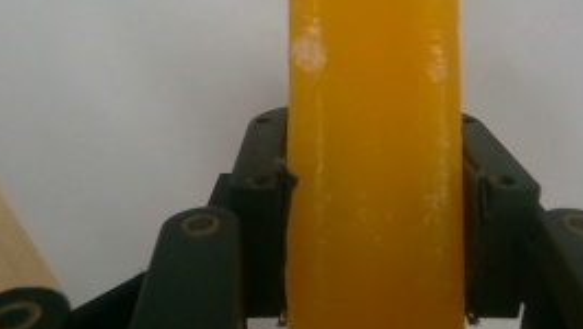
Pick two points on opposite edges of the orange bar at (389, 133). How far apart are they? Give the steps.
True span ≈ 3.0 cm
Endpoints: (288, 133), (459, 133)
Span in the image = 459 - 288 = 171 px
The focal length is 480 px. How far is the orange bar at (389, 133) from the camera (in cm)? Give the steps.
Distance from the camera = focal length × true span / span in the image = 480 × 3.0 / 171 = 8.4 cm
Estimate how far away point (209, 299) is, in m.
0.056
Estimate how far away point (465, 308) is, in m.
0.083
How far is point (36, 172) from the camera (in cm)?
18.9
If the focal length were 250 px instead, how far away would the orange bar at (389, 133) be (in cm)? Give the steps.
Distance from the camera = focal length × true span / span in the image = 250 × 3.0 / 171 = 4.4 cm
